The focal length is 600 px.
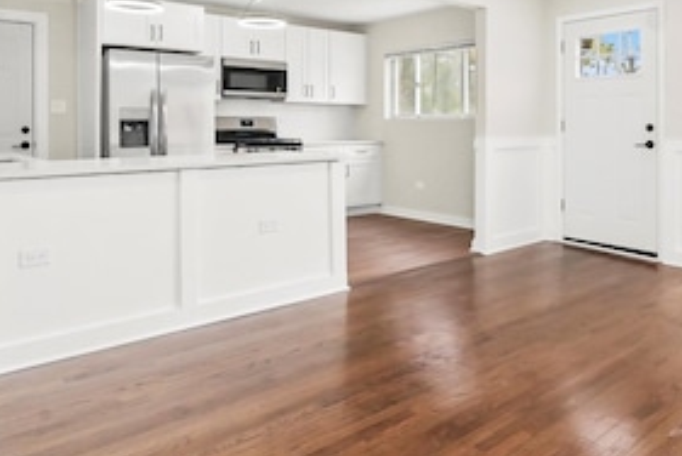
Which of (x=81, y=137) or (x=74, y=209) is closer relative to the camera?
(x=74, y=209)

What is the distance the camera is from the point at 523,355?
9.85 feet

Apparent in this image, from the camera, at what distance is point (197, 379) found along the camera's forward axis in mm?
2935

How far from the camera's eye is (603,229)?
17.2ft

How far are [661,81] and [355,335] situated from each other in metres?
3.27

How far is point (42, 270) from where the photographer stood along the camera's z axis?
316 cm

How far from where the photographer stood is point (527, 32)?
5.24m

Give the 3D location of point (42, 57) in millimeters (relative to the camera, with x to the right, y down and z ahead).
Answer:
(-2730, -1651, 5835)

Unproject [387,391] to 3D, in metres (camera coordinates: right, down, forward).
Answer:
(0.22, 0.67, 2.69)

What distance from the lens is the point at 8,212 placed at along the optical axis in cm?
304

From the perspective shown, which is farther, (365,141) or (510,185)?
(365,141)

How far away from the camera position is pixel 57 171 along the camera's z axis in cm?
312

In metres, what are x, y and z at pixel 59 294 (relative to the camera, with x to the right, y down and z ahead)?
(-1.33, 0.28, 3.22)

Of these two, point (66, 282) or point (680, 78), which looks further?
point (680, 78)

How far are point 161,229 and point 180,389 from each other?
977 millimetres

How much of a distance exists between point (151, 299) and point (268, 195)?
89cm

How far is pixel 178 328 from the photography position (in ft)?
11.7

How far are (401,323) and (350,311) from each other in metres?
0.39

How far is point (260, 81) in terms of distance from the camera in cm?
658

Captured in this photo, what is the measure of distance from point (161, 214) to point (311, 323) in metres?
1.03

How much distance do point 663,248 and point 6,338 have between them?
14.6ft

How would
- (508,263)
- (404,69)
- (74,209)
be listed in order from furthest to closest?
1. (404,69)
2. (508,263)
3. (74,209)

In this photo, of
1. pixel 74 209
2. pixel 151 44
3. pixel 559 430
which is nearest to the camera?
pixel 559 430
